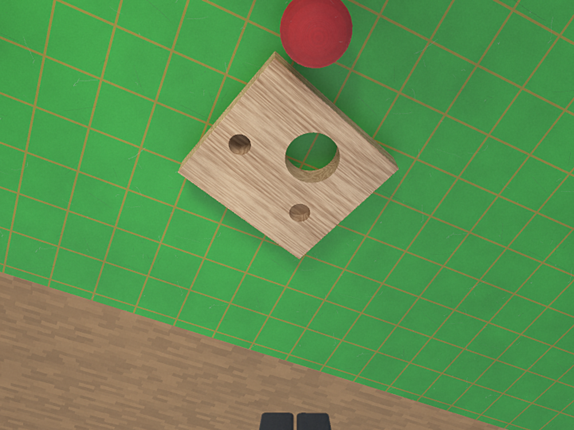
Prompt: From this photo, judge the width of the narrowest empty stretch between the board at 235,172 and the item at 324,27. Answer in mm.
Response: 7 millimetres

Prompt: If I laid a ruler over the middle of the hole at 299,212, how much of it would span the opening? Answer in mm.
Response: 16 millimetres

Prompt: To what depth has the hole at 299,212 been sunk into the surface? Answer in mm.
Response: 10 millimetres

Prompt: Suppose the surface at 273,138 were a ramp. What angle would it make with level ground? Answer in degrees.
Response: 0 degrees

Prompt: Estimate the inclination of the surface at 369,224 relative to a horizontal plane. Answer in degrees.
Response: 0 degrees

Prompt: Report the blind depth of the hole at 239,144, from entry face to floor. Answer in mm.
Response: 17 millimetres

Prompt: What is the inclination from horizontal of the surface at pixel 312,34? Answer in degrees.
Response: 9 degrees

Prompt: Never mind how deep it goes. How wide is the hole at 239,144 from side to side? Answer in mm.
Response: 15 millimetres

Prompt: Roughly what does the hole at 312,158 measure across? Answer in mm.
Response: 38 millimetres

